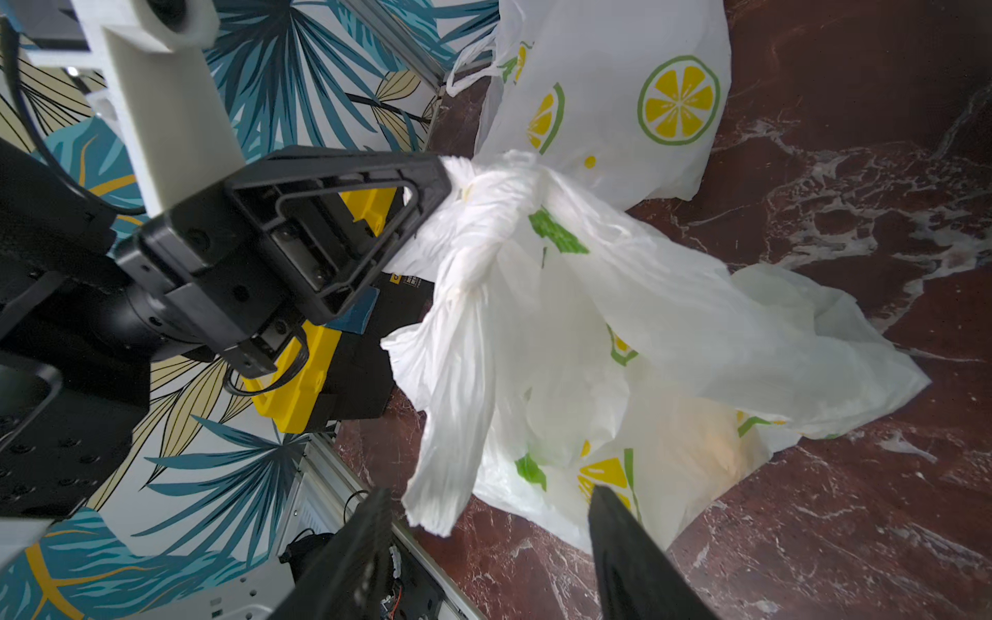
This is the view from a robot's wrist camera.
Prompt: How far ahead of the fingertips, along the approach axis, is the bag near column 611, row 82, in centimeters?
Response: Looks like 31.0 centimeters.

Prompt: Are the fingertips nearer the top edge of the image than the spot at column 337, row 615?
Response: Yes.

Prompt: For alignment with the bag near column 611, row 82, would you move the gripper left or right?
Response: right

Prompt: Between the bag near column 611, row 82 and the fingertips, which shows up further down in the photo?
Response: In the photo, the fingertips appear further down.

